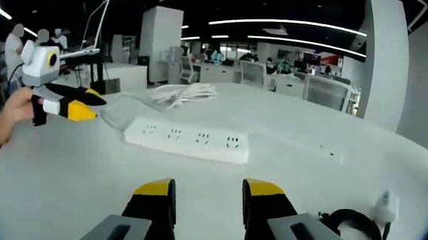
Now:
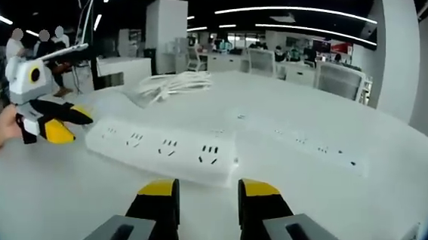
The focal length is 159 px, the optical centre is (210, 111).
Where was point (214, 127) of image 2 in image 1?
[225, 128]
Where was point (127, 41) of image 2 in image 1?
[121, 47]
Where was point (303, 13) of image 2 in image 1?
[295, 26]
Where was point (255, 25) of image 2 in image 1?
[247, 36]
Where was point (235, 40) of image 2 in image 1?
[226, 51]
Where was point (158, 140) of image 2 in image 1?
[193, 134]
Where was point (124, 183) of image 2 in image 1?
[170, 165]
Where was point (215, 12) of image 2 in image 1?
[209, 22]
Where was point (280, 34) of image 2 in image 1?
[272, 46]
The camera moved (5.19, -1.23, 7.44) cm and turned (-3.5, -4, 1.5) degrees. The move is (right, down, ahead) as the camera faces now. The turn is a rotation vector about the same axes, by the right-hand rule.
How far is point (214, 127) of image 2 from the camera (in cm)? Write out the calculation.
Match in image 1: (225, 128)
Lens distortion: small
Without the rotation = (225, 128) rotated by (3.5, 4, -1.5) degrees = (237, 118)
Shift in x = 237 − 214 = 23 px
Pixels from centre = 237 − 210 = 27 px
Depth = (focal length × move right − pixels from centre × move ahead) / shift = (159 × 5.19 − 27 × 7.44) / 23 = (825.21 − 200.88) / 23 = 624.33 / 23 = 27.1 cm
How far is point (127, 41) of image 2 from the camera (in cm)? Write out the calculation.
Match in image 1: (121, 47)
Lens distortion: too large to triangulate
Depth ≈ 422.8 cm
